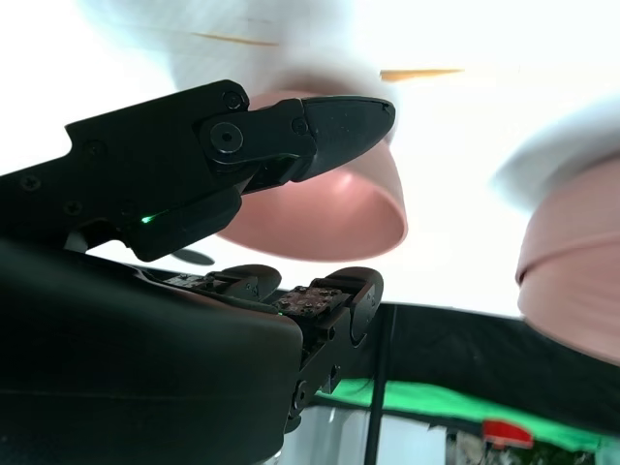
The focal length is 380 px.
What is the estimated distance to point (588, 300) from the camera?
0.179 metres

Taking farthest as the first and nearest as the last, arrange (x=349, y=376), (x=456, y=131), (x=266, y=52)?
(x=349, y=376) → (x=456, y=131) → (x=266, y=52)

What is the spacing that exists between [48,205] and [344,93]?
156mm

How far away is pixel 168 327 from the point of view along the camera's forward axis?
69mm

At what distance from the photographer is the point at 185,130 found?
8.6 cm

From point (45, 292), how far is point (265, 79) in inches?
6.34

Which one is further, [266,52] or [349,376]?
[349,376]

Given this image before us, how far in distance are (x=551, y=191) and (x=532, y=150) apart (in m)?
0.031

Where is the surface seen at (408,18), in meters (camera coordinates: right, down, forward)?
(0.039, -0.087, 0.153)

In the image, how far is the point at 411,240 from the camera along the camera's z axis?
13.50 inches

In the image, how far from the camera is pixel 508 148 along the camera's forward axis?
21.5 cm

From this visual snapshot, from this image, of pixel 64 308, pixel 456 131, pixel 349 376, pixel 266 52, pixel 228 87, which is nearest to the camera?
pixel 64 308

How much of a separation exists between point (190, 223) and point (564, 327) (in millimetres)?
188

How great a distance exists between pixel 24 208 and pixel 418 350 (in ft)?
2.917

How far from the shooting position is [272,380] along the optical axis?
8.7cm

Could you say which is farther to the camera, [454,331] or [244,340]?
[454,331]

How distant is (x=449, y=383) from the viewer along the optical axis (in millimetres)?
837

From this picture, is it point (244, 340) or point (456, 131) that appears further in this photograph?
point (456, 131)

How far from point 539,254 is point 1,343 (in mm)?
222

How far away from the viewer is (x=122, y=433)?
2.53 inches

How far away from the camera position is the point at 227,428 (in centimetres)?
7.8

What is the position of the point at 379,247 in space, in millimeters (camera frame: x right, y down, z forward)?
(39, 8, 227)

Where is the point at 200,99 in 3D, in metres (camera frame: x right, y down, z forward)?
(-0.026, -0.032, 0.089)
